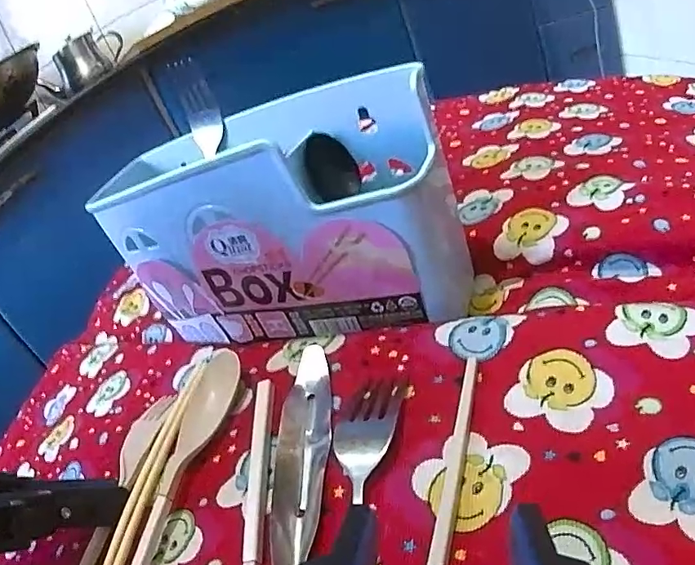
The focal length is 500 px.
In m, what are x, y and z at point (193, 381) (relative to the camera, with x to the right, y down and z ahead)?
(-0.081, 0.048, 0.249)

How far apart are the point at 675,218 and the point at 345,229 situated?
0.550 ft

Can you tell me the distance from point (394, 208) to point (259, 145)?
6.1 centimetres

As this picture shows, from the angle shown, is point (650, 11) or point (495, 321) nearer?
point (495, 321)

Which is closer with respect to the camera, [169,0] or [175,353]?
[175,353]

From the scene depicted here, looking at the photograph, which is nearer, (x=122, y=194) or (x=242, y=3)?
(x=122, y=194)

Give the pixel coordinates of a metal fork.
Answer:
(365, 438)

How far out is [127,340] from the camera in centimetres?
38.6

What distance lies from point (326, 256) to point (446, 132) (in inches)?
9.46

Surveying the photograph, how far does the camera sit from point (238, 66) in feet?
2.48

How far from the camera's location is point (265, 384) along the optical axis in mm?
227

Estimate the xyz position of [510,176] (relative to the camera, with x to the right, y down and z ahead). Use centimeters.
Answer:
(10.1, -7.1, 30.7)

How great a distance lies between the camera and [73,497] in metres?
0.19

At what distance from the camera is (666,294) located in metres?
0.19

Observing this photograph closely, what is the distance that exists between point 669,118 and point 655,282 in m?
0.20

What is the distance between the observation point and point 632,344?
16.7cm

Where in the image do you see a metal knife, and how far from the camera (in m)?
[301, 452], 0.189 m

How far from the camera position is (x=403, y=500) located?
0.517ft

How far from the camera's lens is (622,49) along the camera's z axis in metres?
1.25

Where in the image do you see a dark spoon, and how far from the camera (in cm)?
[331, 163], 24.9 cm
